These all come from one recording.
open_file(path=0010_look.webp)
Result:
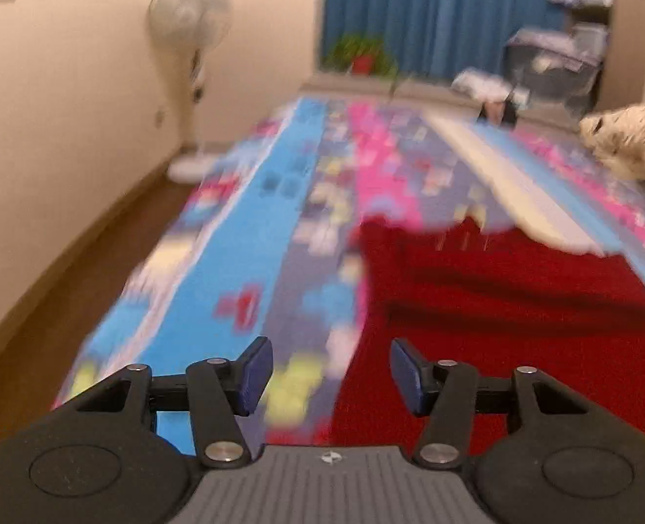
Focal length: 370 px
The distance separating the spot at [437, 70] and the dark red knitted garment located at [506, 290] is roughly 239 cm.
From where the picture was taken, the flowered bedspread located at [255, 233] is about 53 cm away.
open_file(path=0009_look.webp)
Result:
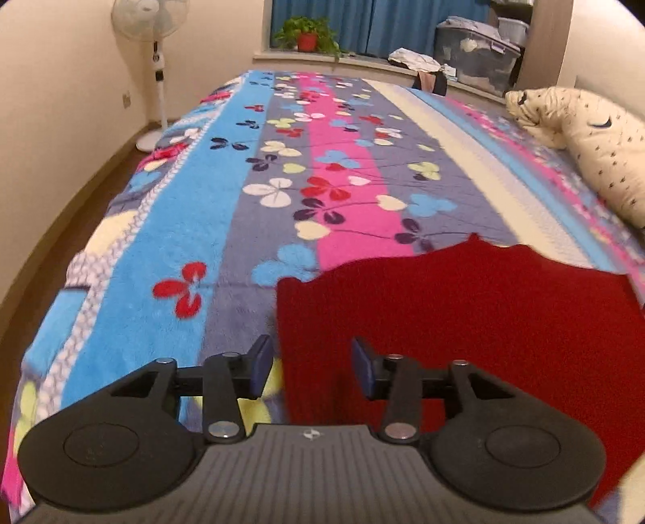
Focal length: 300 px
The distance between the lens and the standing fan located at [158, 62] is 124 cm.
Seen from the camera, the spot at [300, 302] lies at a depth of 23 cm.
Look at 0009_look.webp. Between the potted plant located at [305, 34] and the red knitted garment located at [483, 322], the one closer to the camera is the red knitted garment.
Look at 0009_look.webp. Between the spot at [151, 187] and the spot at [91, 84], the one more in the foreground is the spot at [151, 187].
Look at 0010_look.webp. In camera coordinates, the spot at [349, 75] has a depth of 201 cm.
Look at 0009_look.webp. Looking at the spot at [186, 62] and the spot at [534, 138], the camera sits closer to the spot at [534, 138].
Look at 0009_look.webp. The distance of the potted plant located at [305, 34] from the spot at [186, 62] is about 79 cm.
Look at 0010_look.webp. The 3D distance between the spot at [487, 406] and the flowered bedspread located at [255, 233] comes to 47 cm.
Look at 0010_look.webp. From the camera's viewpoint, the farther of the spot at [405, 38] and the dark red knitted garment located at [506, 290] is the spot at [405, 38].
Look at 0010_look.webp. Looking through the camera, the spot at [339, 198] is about 66 cm away.
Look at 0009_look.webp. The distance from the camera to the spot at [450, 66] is 169 cm.
